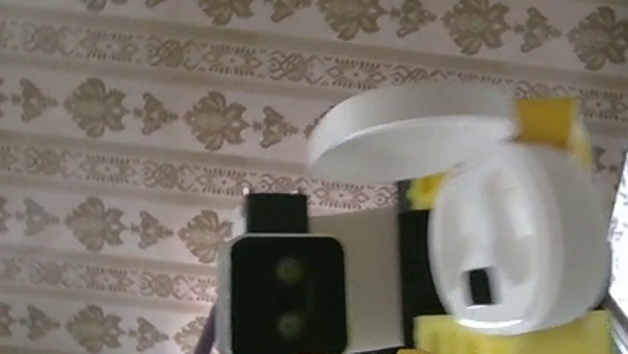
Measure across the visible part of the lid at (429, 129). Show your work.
True size ~ 4.5 cm
Opposite edges: (309, 143), (517, 120)
Apparent size = sqrt((517 - 309)**2 + (143 - 120)**2) = 209 px
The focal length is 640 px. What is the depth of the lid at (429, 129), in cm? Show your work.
Depth = focal length * true size / apparent size = 640 * 4.5 / 209 = 13.8 cm
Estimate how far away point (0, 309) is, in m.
0.78
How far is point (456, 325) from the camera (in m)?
0.17
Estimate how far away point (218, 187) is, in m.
0.73
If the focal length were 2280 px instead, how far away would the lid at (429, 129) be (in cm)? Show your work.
Depth = focal length * true size / apparent size = 2280 * 4.5 / 209 = 49.1 cm
